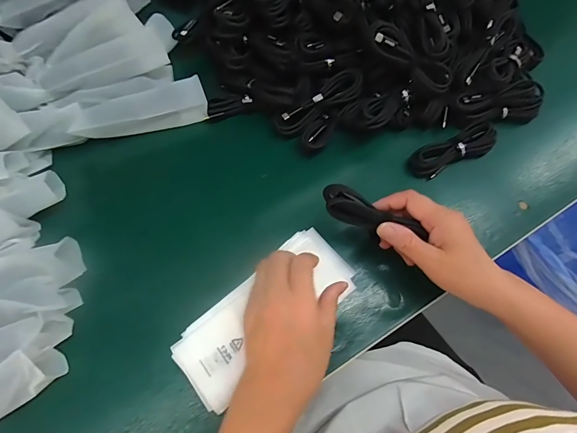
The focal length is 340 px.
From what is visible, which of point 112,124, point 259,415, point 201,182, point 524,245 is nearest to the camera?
point 259,415

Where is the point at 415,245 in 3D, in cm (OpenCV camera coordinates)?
(11.4, 2.6, 31.0)

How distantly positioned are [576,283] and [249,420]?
98.9 centimetres

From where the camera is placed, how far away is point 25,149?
0.384 meters

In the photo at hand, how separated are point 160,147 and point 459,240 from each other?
357mm

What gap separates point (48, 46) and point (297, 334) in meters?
0.453

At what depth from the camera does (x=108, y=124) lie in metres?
0.400

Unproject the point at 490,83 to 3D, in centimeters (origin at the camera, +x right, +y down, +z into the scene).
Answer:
(23.9, -15.8, 40.9)

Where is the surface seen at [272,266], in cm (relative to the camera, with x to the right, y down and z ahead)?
(-1.4, 4.3, 30.0)

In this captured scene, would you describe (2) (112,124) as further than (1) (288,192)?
No

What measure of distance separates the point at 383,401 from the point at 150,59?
1.539ft

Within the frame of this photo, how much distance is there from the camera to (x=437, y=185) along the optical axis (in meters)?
0.406

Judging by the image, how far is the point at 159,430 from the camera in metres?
0.314

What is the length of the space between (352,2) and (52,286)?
0.443m

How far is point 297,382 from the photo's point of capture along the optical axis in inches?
10.48

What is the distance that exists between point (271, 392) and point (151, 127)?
328 mm

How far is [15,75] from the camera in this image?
1.337 ft

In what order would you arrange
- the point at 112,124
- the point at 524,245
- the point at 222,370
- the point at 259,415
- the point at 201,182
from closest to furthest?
the point at 259,415
the point at 222,370
the point at 112,124
the point at 201,182
the point at 524,245

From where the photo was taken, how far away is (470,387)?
37.2 cm

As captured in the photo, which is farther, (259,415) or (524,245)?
(524,245)

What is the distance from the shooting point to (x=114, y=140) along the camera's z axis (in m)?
0.419

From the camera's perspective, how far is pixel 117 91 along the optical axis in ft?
1.383

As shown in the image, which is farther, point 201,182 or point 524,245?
point 524,245
